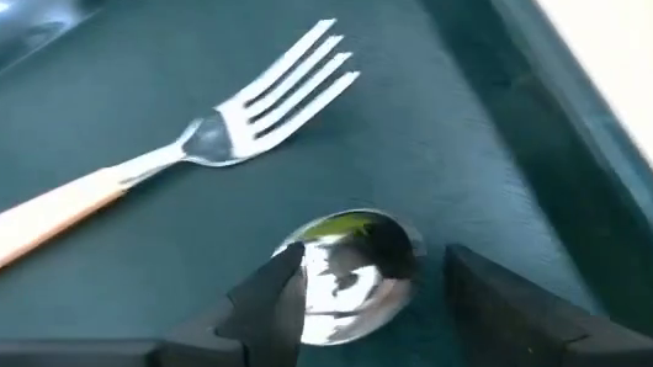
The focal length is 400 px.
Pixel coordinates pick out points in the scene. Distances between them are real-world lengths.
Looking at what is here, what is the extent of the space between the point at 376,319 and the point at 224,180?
0.067 meters

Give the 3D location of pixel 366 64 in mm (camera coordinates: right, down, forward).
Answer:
(13, -39, 131)

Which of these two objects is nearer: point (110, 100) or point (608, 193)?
point (608, 193)

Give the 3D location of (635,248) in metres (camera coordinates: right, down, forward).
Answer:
(0.071, 0.015, 0.088)

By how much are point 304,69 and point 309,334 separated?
0.084 metres

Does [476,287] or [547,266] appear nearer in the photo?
[476,287]

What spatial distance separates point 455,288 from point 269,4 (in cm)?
11.5

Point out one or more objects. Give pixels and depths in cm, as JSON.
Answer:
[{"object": "fork", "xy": [152, 164], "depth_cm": 14.1}, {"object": "spoon", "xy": [345, 272], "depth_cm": 11.1}]

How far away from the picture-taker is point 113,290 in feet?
0.450

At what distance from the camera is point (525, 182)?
11.0 cm

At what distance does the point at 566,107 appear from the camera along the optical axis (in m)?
0.094

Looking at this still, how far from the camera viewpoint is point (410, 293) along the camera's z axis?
10.9cm

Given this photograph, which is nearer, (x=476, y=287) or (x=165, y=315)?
(x=476, y=287)

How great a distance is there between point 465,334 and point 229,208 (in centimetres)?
8.1

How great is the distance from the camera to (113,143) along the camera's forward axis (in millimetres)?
150

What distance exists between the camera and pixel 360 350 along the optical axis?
112 millimetres

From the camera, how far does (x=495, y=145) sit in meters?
0.114

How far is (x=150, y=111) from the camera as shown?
5.84 inches
